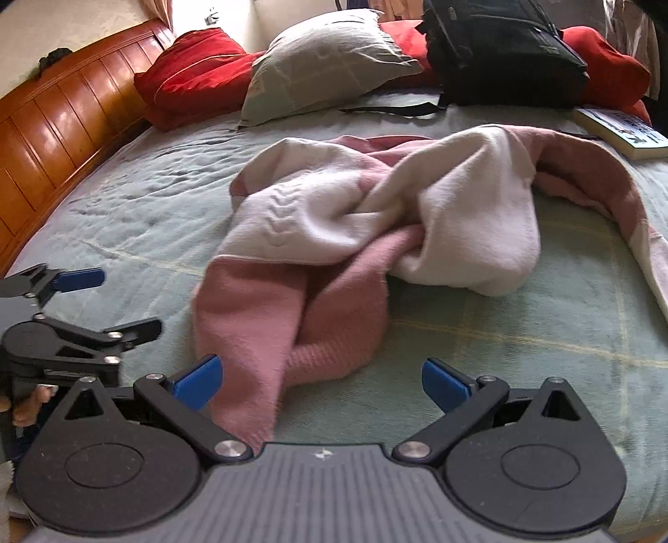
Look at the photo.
Estimate the camera's range to pixel (119, 242). [cm]
44.5
Distance to pixel (497, 261) exceeds distance to pixel (108, 353) by how much in cm?
4.7
depth from camera for pixel (191, 70)
[cm]
84.9
From pixel (372, 53), how far is pixel (507, 52) in cm?
30.5
Which is farther from the spot the photo was taken from, pixel (507, 52) or pixel (372, 53)?
pixel (372, 53)
What depth does the camera see pixel (226, 101) at in cm?
80.0
Kindly provide the distance between pixel (226, 101) and pixel (108, 353). [cm]
90.6
